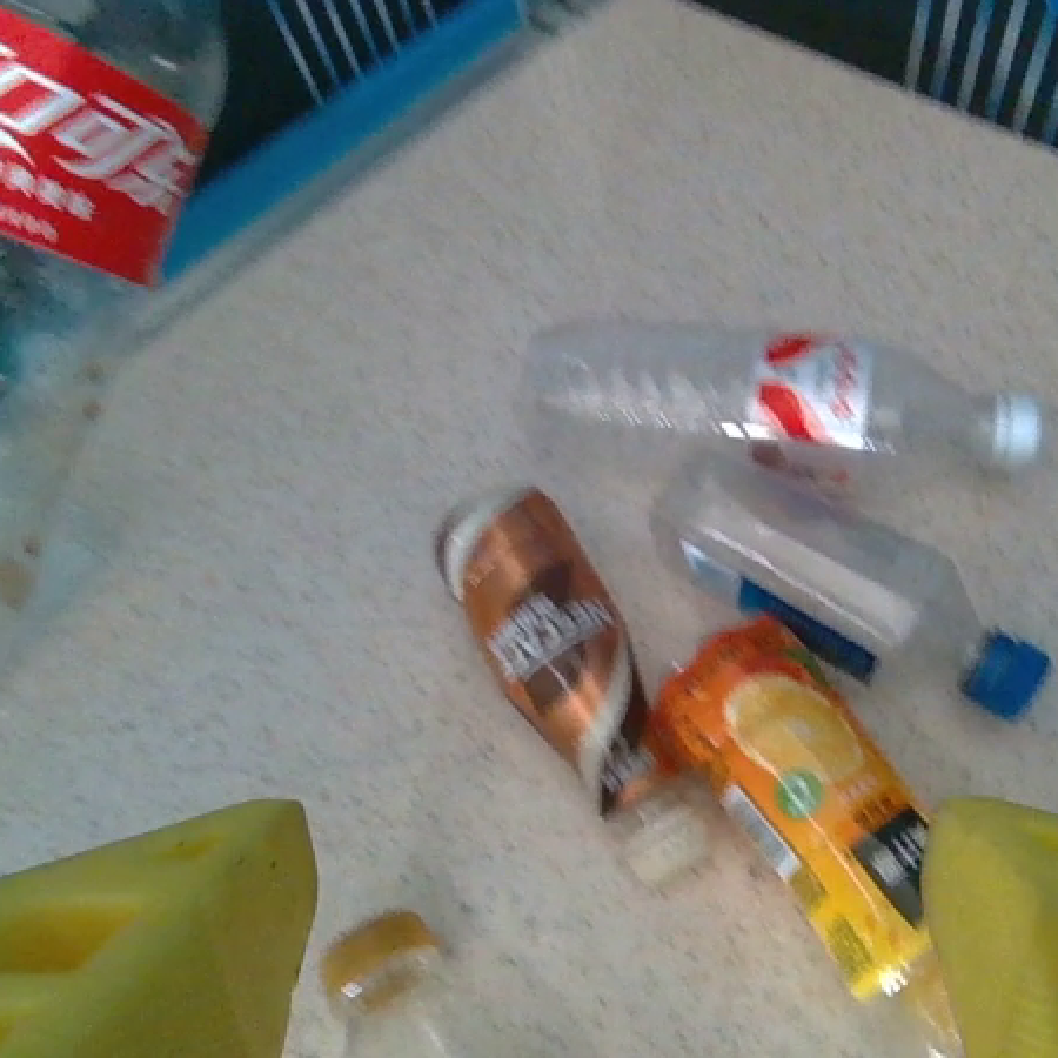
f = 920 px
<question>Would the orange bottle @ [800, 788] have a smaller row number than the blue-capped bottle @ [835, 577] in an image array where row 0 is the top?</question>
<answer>no</answer>
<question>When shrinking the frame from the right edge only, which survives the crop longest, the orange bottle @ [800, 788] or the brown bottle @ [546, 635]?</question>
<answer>the brown bottle</answer>
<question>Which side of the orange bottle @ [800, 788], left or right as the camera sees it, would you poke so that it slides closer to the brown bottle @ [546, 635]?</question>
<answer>right</answer>
